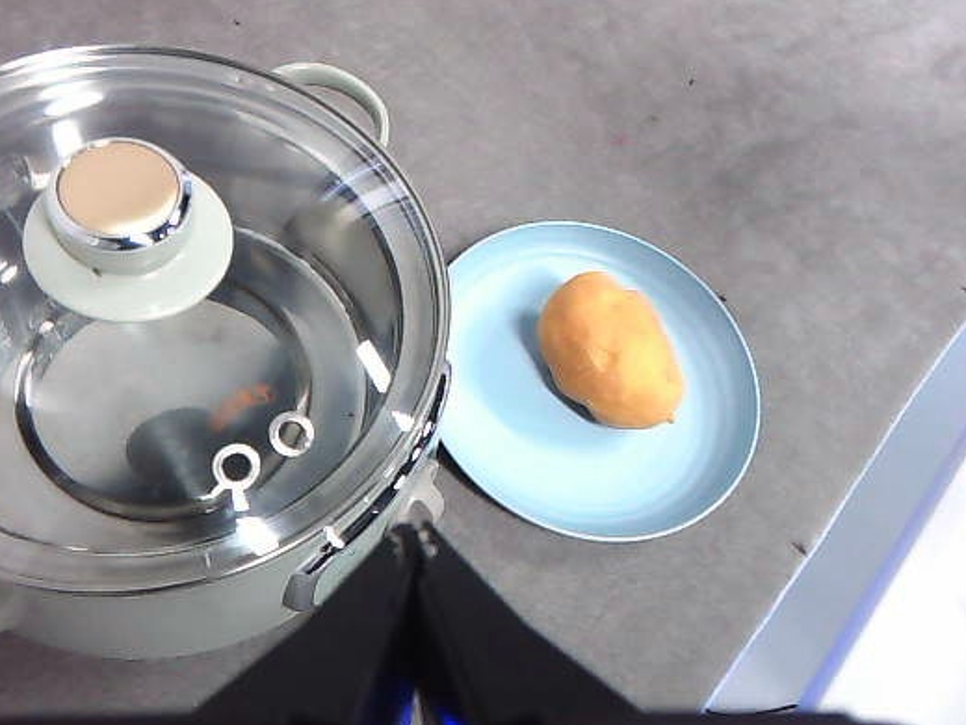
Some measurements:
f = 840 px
Prompt: Is the round knob over 0.03 meters across? Answer yes or no.
Response: yes

Prompt: Moving the round knob toward the lid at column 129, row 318: up or down, as seen in the picture?
Response: down

